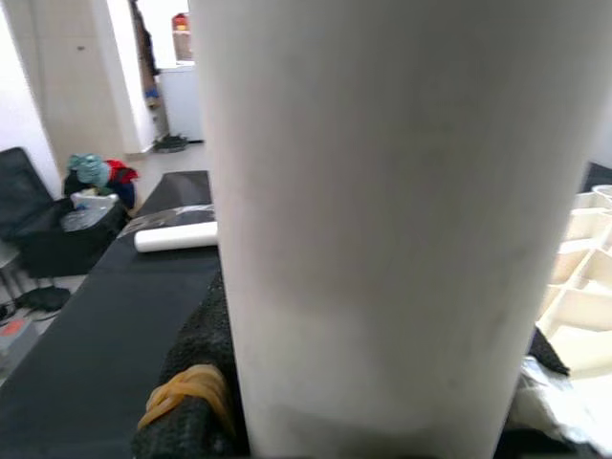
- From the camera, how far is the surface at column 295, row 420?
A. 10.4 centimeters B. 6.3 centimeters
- B. 6.3 centimeters
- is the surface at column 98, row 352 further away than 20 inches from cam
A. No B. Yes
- A. No
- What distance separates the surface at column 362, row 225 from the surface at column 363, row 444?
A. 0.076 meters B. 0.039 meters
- B. 0.039 meters
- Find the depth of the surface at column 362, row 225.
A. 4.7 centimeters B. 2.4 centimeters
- A. 4.7 centimeters
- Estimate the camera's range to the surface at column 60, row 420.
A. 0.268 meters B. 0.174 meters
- A. 0.268 meters
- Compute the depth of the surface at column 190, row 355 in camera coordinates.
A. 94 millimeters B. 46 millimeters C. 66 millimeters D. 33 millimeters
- C. 66 millimeters
